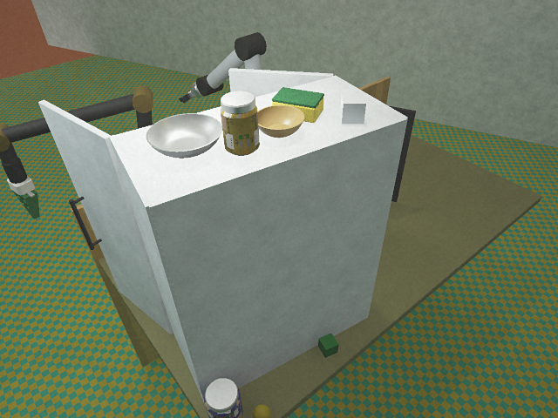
depth reading for the jar at (240, 123) (m): 0.672
the cube at (352, 108) depth from viewpoint (m): 0.774
the bowl at (280, 120) distance to camera (m): 0.796
the cube at (352, 108) → the jar at (240, 123) length (m): 0.229
camera depth of the surface at (241, 76) (m): 1.009
the surface at (239, 85) z-depth (m): 1.027
